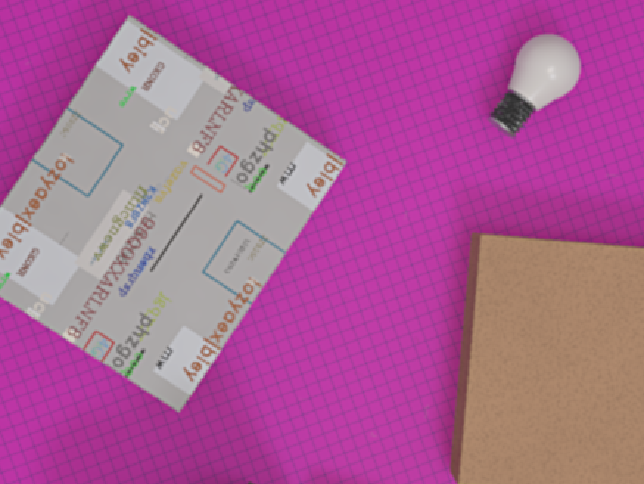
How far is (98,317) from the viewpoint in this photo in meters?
0.903

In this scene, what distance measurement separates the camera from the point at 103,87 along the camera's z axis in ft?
2.948

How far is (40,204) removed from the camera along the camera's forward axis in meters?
0.900

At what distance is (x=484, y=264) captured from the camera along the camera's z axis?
90.9cm

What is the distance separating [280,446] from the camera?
961mm

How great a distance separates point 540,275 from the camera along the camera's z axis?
91.1cm

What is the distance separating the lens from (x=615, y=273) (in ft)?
2.991

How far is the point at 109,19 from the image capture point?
3.116ft

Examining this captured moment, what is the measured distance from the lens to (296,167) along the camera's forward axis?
0.903m
